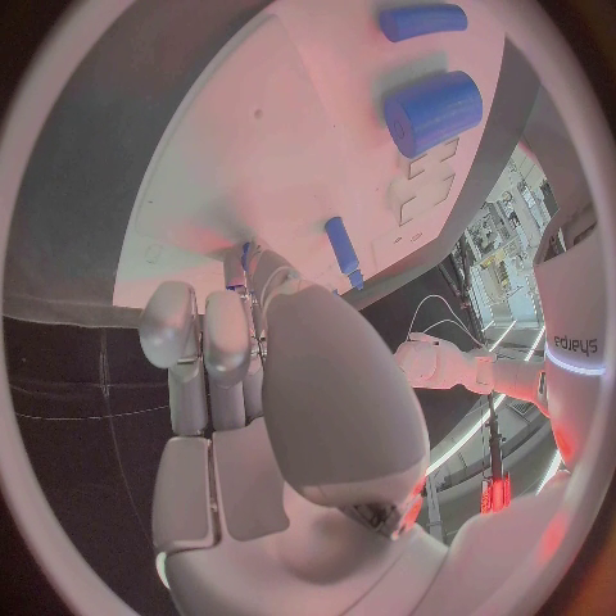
farther from camera: pixel (227, 155) or pixel (357, 200)?
Answer:
pixel (357, 200)
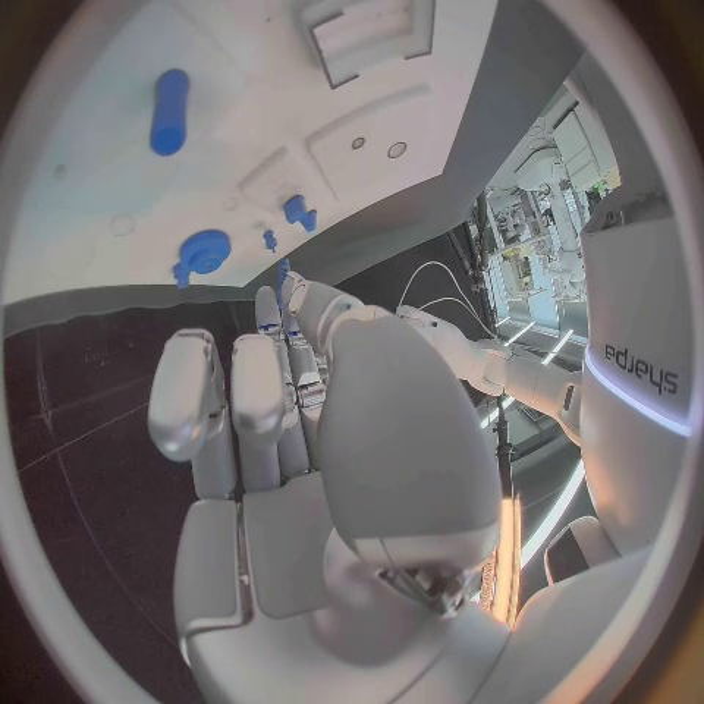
farther from camera: pixel (244, 248) or pixel (210, 217)?
Answer:
pixel (244, 248)
